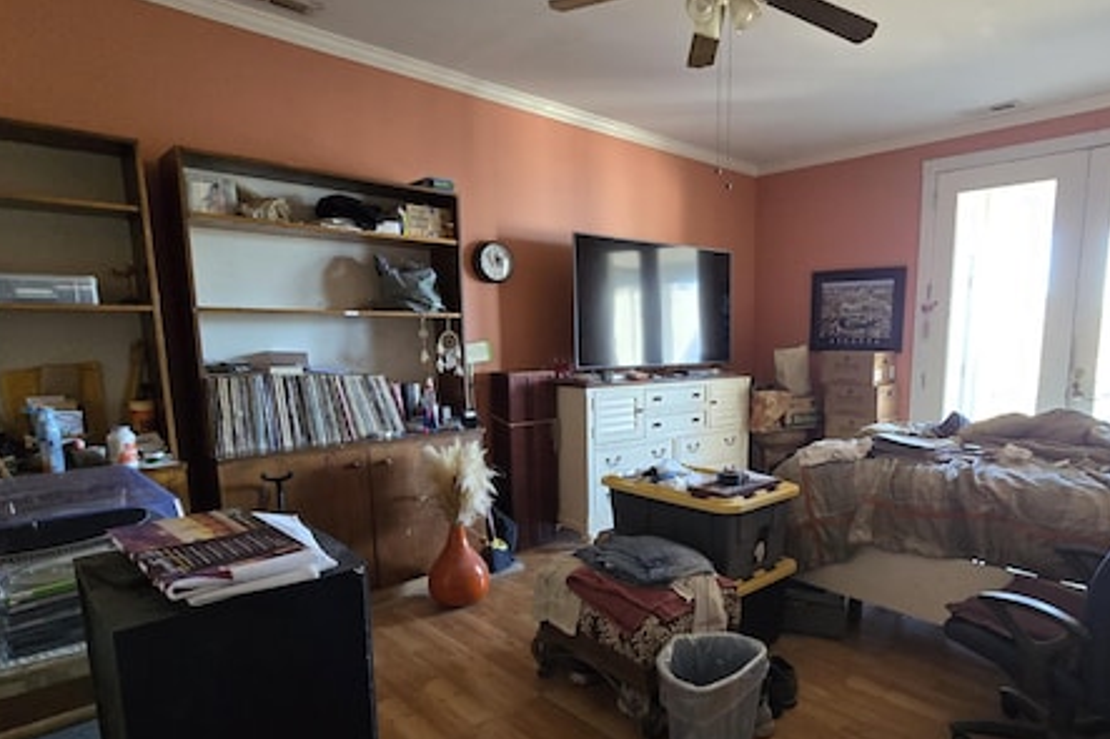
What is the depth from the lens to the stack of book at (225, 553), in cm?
67.9
